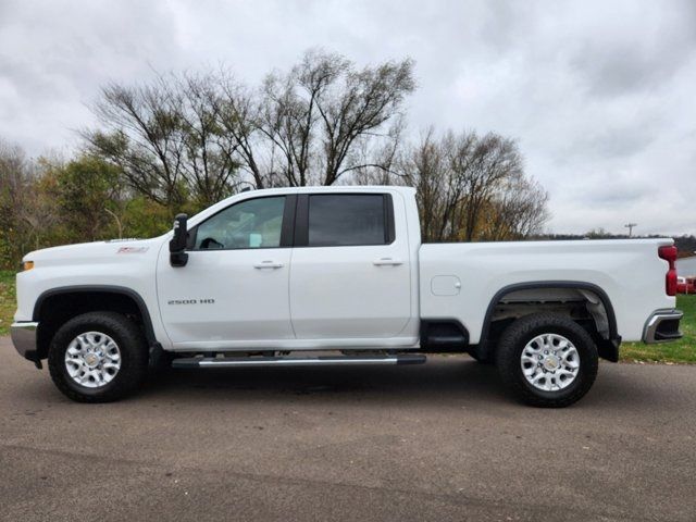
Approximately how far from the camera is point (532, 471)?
132 inches

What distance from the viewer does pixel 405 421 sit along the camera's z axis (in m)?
4.32

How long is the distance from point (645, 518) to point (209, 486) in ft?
8.07

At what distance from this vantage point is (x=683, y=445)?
384 centimetres

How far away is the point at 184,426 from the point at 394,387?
7.09 feet

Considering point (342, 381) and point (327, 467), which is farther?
point (342, 381)

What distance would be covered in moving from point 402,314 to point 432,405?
0.90 meters

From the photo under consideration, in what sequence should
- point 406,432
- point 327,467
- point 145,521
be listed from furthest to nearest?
point 406,432 → point 327,467 → point 145,521

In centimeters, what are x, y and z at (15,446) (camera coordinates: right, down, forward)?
(-239, 134, 375)

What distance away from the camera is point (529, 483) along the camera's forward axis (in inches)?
126

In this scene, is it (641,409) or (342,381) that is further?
(342,381)

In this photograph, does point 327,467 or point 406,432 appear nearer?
point 327,467

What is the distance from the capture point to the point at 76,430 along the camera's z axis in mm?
4086

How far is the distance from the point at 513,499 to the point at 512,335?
1.82 meters

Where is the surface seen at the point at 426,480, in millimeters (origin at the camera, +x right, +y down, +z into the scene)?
(489, 1358, 3225)

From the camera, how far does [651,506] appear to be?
2936 millimetres

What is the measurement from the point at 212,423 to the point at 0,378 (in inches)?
119

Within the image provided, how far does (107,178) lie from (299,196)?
21.7 metres

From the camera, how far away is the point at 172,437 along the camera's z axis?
393 cm

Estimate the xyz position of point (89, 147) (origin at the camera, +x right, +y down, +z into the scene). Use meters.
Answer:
(-12.66, -5.57, 25.52)

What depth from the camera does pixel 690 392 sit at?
5227mm

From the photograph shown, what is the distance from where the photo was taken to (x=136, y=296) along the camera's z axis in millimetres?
4711

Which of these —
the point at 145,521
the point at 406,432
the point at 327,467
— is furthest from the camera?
the point at 406,432
